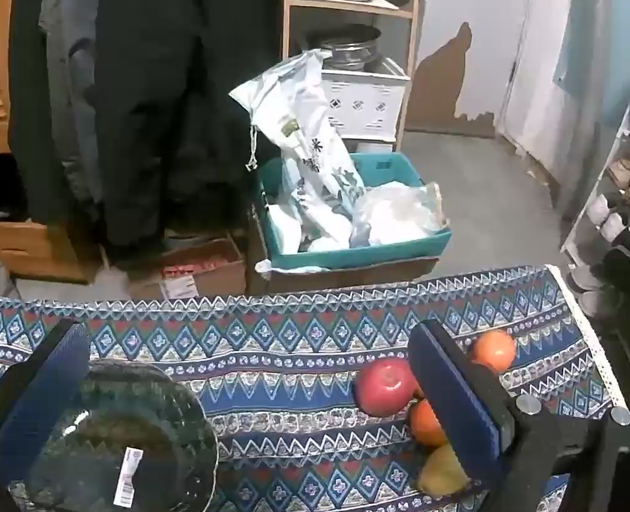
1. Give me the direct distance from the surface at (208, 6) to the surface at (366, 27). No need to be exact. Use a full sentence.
A string stretched from the surface at (208, 6) to the surface at (366, 27) would measure 519 mm.
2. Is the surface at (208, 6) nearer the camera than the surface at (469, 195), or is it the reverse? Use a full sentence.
Comparing the surface at (208, 6) with the surface at (469, 195), the nearer to the camera is the surface at (208, 6).
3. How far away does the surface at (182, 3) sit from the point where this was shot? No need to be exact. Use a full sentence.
The camera is separated from the surface at (182, 3) by 468 mm.
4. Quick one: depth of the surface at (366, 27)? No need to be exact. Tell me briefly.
The surface at (366, 27) sits 871 mm from the camera.
